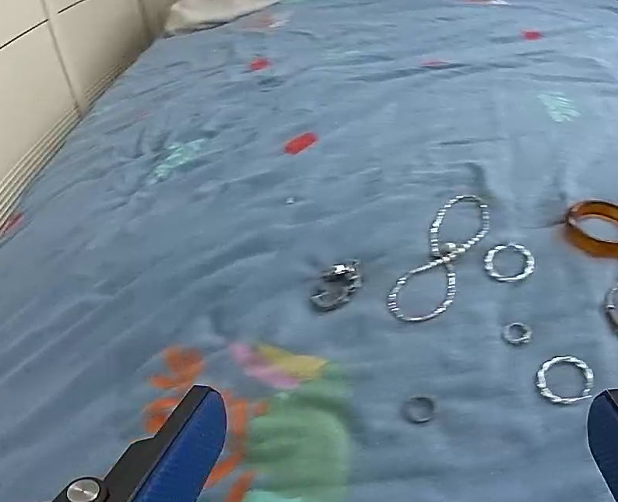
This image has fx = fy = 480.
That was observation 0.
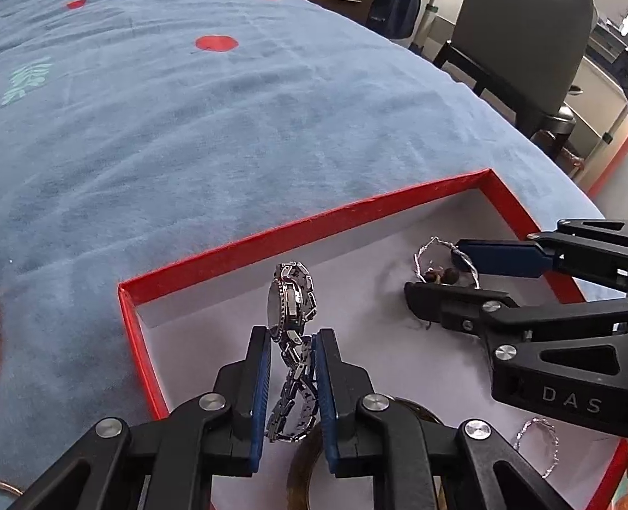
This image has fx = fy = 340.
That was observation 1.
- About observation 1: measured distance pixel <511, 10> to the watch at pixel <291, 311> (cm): 101
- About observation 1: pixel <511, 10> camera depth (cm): 61
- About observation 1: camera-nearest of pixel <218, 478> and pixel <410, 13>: pixel <218, 478>
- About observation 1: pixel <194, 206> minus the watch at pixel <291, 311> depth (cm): 4
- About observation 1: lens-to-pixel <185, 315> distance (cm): 12
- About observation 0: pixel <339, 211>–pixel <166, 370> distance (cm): 23
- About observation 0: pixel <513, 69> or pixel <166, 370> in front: pixel <166, 370>
